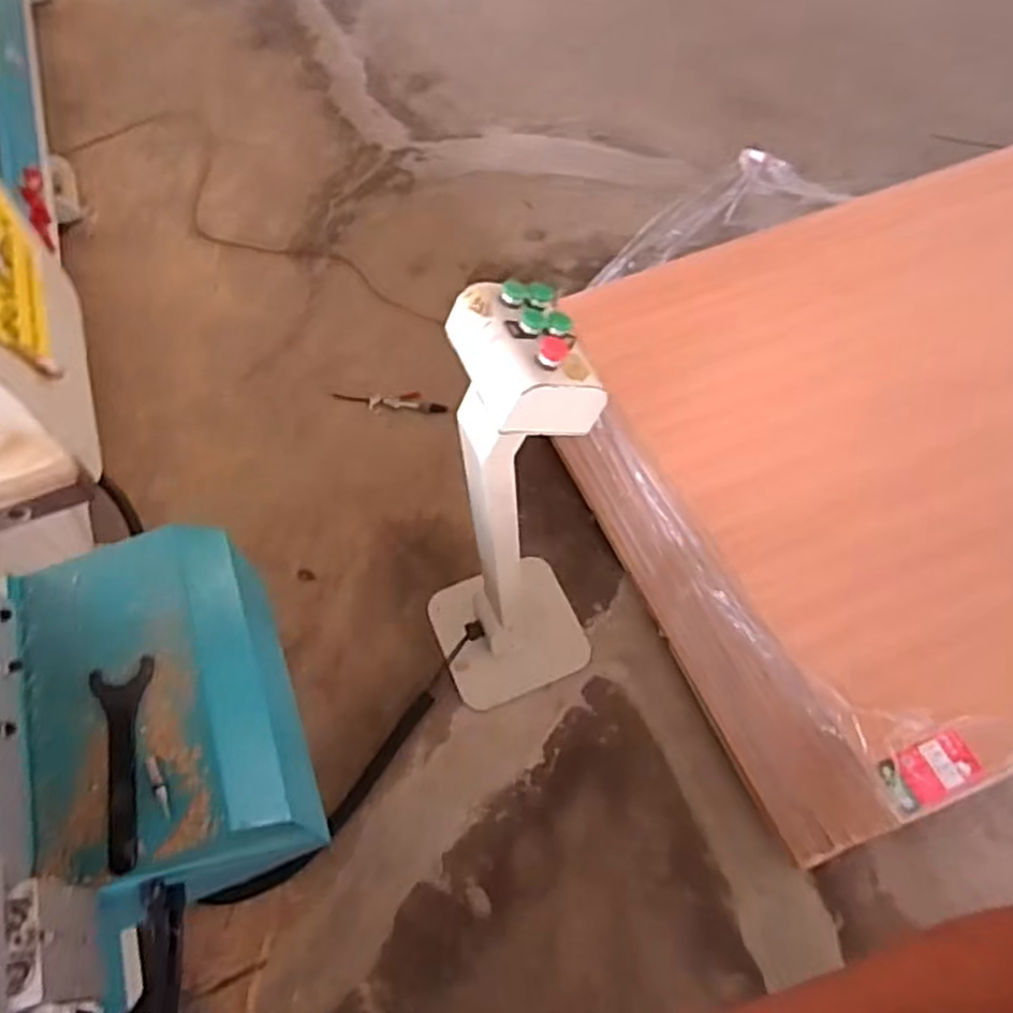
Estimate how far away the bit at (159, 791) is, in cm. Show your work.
Edges: (150, 754), (167, 818)
Physical size across the line of sight ≈ 7.1 cm
Apparent size = √((167 - 150)² + (818 - 754)²) = 66 px
Focal length ≈ 760 px
Depth = focal length · physical size / apparent size = 760 · 7.1 / 66 = 81.8 cm
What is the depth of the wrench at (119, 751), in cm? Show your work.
Edges: (143, 655), (123, 875)
Physical size across the line of sight ≈ 24.2 cm
Apparent size = √((143 - 123)² + (875 - 655)²) = 221 px
Depth = focal length · physical size / apparent size = 760 · 24.2 / 221 = 83.2 cm
